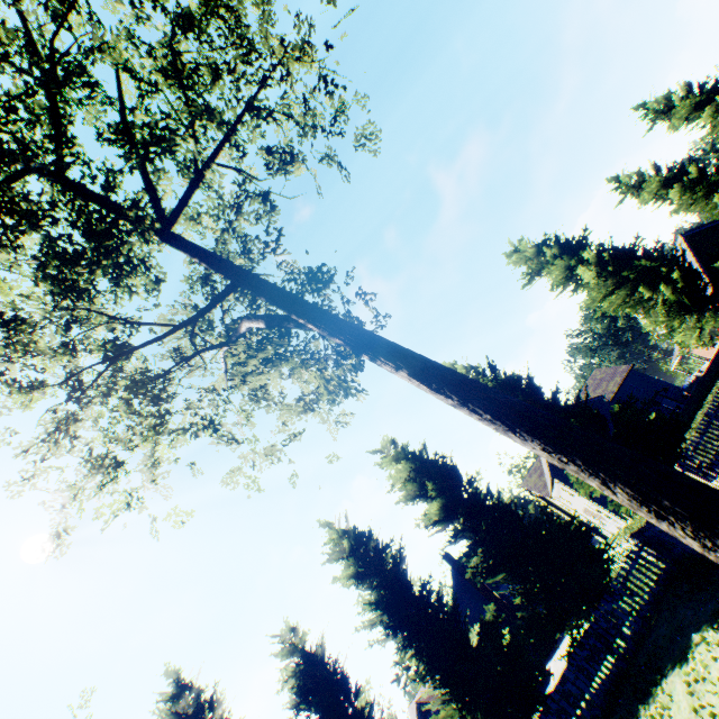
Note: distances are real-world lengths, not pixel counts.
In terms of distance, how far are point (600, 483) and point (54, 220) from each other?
12.5m

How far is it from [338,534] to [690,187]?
2815 centimetres

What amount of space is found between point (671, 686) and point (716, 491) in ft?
23.8

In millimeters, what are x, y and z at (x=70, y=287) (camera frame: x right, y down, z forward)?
(-7877, -1973, 9789)

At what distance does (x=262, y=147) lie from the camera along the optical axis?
1241 centimetres

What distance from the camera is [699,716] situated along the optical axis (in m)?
6.12

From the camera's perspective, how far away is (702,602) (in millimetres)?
8711

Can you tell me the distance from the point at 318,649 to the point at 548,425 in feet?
58.1

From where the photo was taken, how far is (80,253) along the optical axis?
9.62 metres

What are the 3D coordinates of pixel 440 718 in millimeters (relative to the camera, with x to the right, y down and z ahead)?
(3206, 14126, 14148)

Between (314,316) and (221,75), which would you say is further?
(221,75)

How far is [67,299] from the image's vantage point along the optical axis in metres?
10.8

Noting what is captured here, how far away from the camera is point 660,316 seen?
1877 centimetres

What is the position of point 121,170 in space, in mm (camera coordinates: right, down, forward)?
(-4681, -3729, 7082)

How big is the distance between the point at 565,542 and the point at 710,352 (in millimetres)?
36700

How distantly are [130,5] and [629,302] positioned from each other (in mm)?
24244

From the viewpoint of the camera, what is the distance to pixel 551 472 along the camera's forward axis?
3709 centimetres

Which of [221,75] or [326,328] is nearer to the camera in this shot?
[326,328]

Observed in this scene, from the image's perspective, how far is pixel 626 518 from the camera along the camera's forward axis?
33250 millimetres

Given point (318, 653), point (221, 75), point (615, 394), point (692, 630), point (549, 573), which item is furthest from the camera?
point (615, 394)

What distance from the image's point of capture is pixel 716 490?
13.4 feet

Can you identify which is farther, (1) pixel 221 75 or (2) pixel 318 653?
(2) pixel 318 653

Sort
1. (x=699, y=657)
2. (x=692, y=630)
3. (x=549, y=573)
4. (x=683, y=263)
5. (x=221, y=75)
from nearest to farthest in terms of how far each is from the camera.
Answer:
1. (x=699, y=657)
2. (x=692, y=630)
3. (x=221, y=75)
4. (x=549, y=573)
5. (x=683, y=263)
